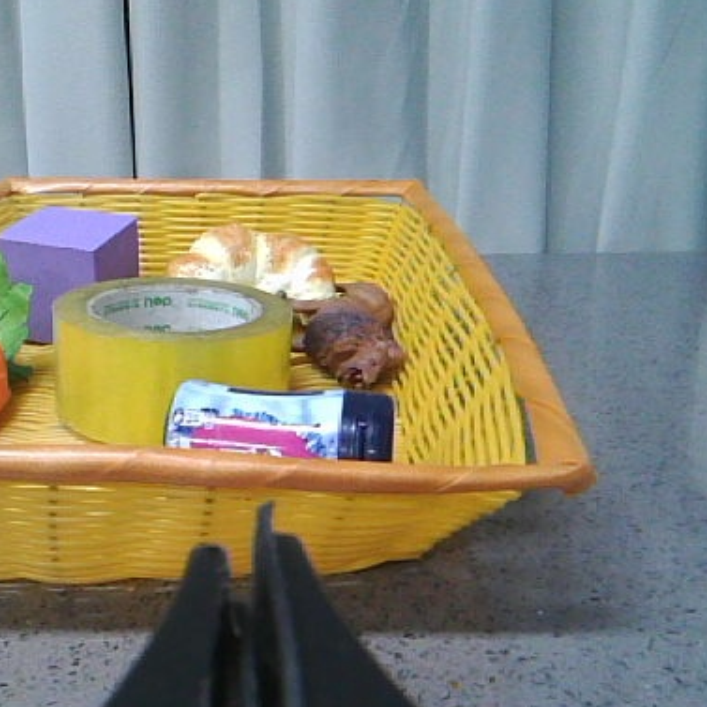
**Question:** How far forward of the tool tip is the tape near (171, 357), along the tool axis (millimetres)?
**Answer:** Around 257 millimeters to go.

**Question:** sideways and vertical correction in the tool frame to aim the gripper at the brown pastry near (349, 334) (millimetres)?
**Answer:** To line the gripper up with the brown pastry near (349, 334) in its own frame, it should move 53 millimeters right and 77 millimeters down.

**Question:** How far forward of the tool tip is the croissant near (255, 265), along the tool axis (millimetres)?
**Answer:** Around 402 millimeters to go.

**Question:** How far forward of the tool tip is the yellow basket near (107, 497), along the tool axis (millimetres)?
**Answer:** Around 136 millimeters to go.

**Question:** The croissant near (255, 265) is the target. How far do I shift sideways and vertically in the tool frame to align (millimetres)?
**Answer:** To center the croissant near (255, 265) on the tool axis, the gripper moves 8 millimeters right and 60 millimeters down.

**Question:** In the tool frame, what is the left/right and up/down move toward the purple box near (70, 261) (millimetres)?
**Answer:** The in-plane displacement from the gripper axis to the purple box near (70, 261) amounts to 91 millimeters left and 51 millimeters down.

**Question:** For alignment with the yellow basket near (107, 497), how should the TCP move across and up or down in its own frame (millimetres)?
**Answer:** The gripper should go 39 millimeters left and 59 millimeters down.

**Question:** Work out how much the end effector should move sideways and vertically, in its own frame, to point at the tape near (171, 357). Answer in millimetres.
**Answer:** In the end effector's frame, pointing the fingers straight at the tape near (171, 357) calls for a shift of 29 millimeters left and 60 millimeters down.

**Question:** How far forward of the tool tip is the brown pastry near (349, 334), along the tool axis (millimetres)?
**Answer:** Around 333 millimeters to go.

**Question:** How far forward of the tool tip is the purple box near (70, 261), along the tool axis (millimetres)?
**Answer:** Around 377 millimeters to go.

